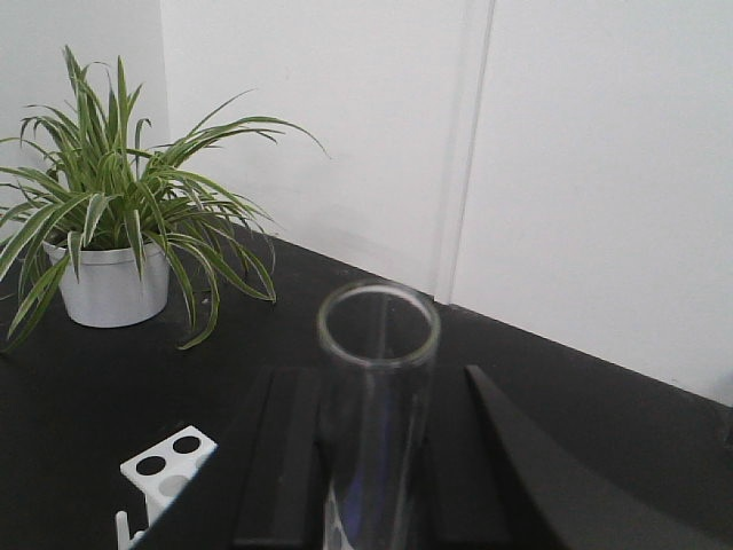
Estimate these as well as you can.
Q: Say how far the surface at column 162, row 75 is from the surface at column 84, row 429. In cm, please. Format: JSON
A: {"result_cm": 84.0}
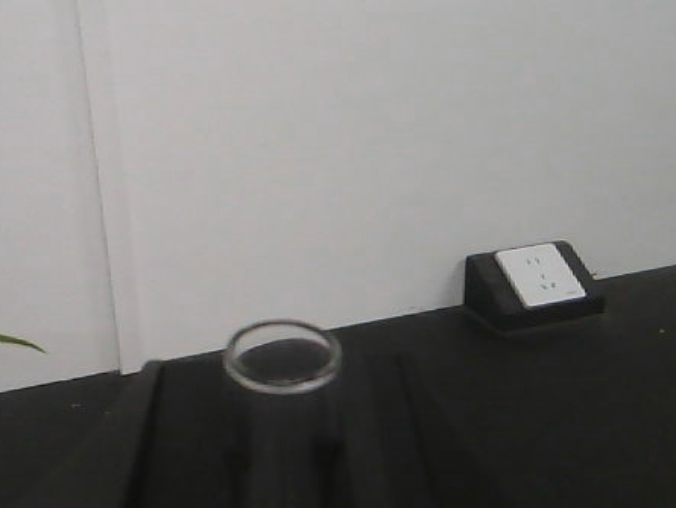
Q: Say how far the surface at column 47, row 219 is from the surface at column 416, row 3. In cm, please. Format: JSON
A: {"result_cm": 45.9}
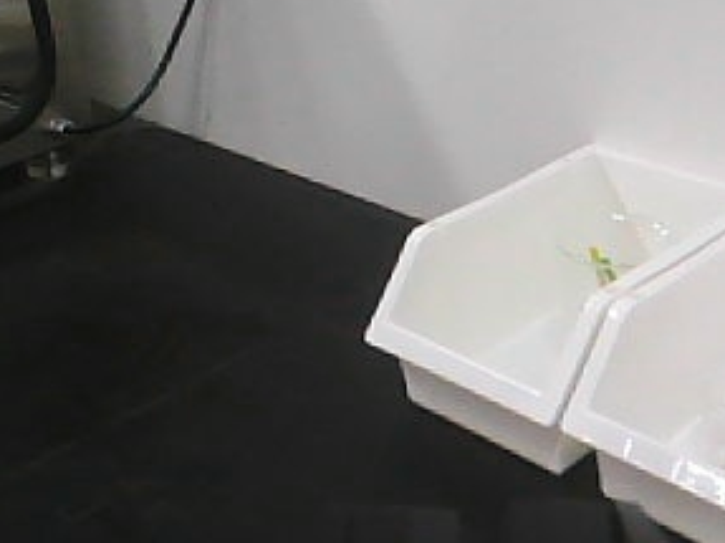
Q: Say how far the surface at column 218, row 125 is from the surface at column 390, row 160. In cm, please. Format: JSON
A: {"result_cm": 24.4}
